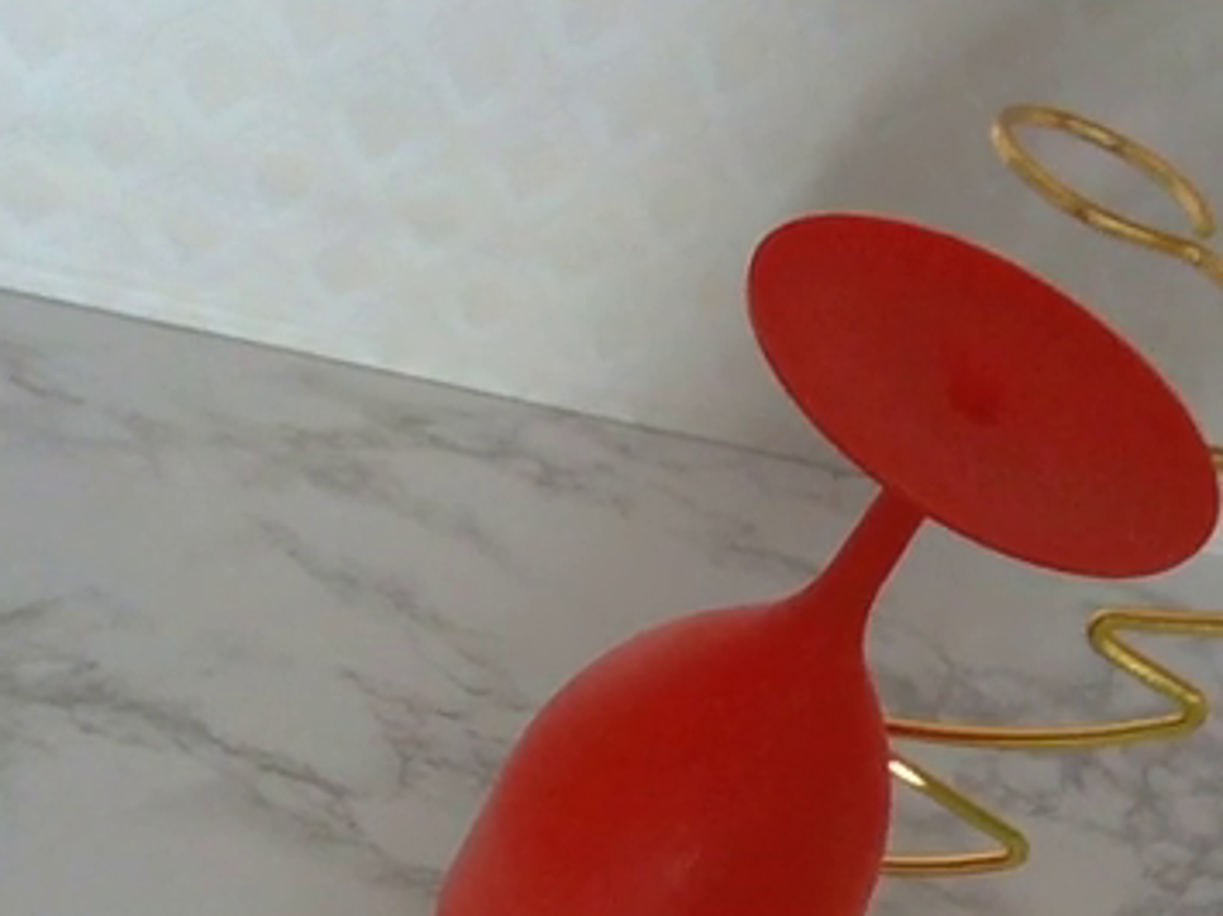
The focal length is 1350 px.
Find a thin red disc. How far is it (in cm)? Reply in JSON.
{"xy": [956, 373], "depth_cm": 19.5}
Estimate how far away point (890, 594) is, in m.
0.663
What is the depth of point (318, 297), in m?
0.596
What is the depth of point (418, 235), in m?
0.577
